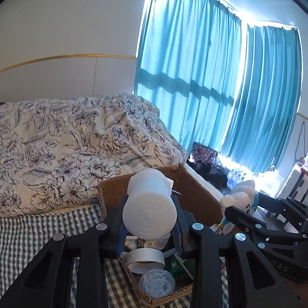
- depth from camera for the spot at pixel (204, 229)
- Roughly 7.3 centimetres from the viewpoint.
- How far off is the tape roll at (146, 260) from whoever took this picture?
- 21.5 centimetres from the camera.
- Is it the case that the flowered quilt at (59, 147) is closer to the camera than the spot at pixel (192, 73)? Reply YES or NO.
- YES
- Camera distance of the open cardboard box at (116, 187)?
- The open cardboard box at (116, 187) sits about 32.6 centimetres away.
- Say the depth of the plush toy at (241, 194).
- The depth is 15.1 centimetres.
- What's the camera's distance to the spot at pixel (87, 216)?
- About 37.2 centimetres from the camera.
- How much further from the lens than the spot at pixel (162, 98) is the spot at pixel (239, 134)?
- Close to 53.9 centimetres.
